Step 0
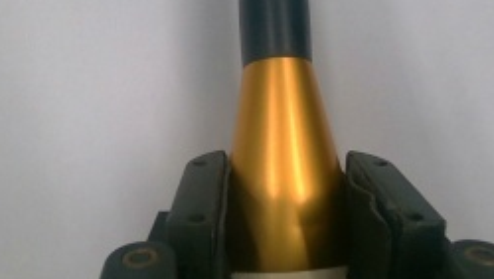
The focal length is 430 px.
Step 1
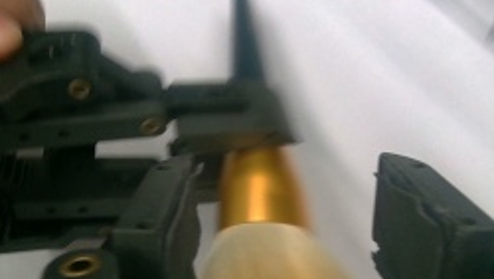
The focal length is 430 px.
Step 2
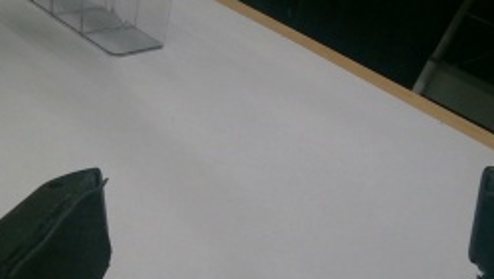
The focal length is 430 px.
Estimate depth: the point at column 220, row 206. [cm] approx. 24.3 cm
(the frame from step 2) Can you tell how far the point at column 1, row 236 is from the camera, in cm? approx. 6.4 cm
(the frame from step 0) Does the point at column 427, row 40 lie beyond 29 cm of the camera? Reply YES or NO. NO
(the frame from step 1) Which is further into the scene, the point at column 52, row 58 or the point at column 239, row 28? the point at column 239, row 28
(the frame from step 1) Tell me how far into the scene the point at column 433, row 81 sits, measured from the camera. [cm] approx. 19.8 cm
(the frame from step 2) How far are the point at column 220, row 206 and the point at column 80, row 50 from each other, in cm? approx. 19.2 cm
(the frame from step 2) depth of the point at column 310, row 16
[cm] approx. 165.0 cm
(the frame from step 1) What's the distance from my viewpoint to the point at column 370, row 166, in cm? approx. 18.5 cm
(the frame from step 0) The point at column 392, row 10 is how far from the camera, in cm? approx. 14.8 cm
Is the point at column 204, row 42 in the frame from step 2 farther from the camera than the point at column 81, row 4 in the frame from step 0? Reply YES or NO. YES
